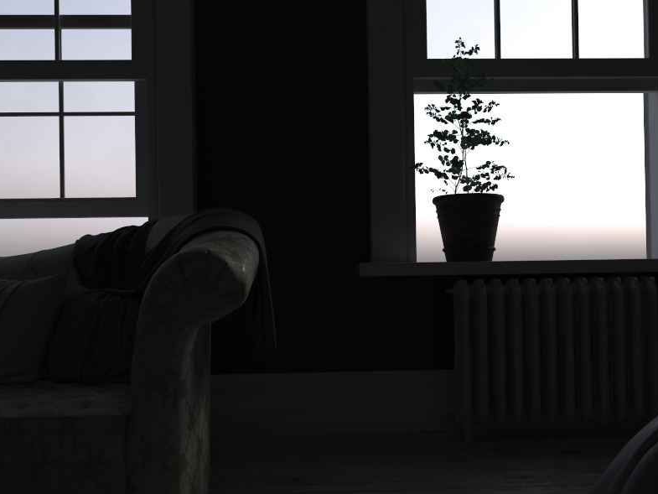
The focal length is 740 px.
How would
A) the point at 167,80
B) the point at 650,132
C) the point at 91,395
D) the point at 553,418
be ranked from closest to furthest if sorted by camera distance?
the point at 91,395, the point at 553,418, the point at 167,80, the point at 650,132

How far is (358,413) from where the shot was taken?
3.98 metres

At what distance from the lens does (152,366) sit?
234 centimetres

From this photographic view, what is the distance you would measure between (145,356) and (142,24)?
2254 millimetres

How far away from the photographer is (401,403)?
13.1ft

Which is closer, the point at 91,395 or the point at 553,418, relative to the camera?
the point at 91,395

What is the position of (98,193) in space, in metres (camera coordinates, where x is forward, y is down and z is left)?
(4.01, -0.28, 1.23)

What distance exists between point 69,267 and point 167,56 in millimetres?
1279

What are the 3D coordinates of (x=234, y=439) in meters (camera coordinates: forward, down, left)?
(3.87, 1.01, 0.50)

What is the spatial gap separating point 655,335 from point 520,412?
788 millimetres

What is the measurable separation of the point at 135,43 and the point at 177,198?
849mm

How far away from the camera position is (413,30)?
13.1ft

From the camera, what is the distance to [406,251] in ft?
13.0

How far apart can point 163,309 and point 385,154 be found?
6.26ft

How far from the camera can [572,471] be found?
3.11 meters

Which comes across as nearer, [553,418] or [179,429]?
[179,429]

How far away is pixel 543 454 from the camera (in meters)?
3.44

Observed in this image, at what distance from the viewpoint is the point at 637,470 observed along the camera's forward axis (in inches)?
57.4

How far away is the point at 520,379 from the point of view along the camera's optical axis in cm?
366

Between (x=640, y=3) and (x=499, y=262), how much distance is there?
1658mm

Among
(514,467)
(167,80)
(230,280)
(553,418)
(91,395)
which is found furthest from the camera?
(167,80)

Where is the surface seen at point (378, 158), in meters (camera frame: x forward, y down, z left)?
(3.94, -0.46, -0.26)

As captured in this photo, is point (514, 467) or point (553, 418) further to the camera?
point (553, 418)
